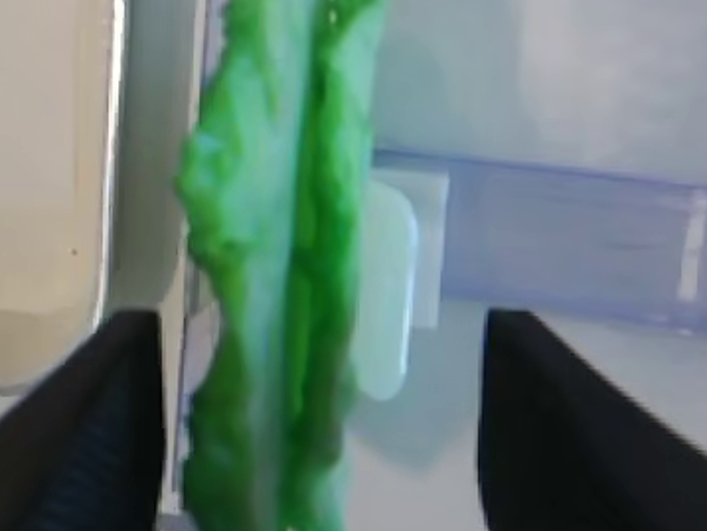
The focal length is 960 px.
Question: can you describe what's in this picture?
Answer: a blurry close-up of a frilly green lettuce leaf between two dark gripper fingers, with pale and clear plastic-looking surfaces behind it.

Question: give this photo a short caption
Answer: green lettuce leaf between gripper fingers

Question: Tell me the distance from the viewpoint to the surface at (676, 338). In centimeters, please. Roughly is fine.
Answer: 22

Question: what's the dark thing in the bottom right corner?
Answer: a black gripper finger

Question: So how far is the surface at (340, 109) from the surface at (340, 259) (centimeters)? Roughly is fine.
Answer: 2

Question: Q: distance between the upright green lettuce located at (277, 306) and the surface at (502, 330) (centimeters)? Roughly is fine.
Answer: 3

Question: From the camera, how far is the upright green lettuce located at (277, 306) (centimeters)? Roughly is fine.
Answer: 11

